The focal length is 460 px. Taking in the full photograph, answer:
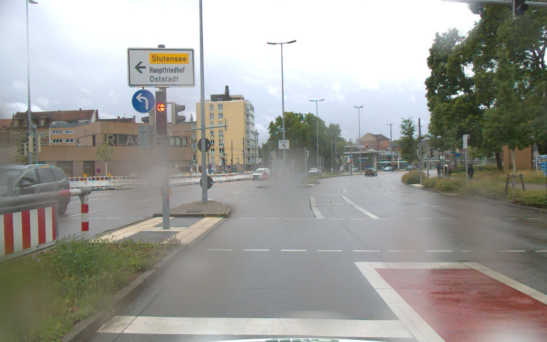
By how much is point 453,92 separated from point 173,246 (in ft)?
150

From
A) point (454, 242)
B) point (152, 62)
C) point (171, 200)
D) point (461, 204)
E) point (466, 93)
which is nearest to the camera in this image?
point (454, 242)

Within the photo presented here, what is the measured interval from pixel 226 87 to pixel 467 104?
39.3m

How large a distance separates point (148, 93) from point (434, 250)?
25.5 feet

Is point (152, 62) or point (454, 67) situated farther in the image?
point (454, 67)

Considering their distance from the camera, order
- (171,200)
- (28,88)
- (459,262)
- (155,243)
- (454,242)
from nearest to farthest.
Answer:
(459,262), (155,243), (454,242), (171,200), (28,88)

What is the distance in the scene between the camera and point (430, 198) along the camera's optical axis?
2406 cm

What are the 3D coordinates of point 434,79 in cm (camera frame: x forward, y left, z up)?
(5024, -1712, 928)

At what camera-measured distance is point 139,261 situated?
22.4 feet

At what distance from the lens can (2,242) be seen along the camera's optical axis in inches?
224

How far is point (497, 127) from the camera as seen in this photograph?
2071 cm

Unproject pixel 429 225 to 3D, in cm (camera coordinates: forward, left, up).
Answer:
(1310, -432, -155)

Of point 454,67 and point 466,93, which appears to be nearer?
point 454,67

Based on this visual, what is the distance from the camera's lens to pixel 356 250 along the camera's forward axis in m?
8.87

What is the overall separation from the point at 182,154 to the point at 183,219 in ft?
168

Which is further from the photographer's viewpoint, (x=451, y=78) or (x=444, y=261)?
(x=451, y=78)

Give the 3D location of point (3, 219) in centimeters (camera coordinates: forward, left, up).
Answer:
(571, 341, -61)

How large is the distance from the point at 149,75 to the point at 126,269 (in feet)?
21.3

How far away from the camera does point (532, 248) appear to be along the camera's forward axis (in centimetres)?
903

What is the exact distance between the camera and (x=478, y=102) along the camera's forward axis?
43.7m

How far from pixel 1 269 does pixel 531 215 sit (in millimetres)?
15588

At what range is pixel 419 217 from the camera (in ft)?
49.3

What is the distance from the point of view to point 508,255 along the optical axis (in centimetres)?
822
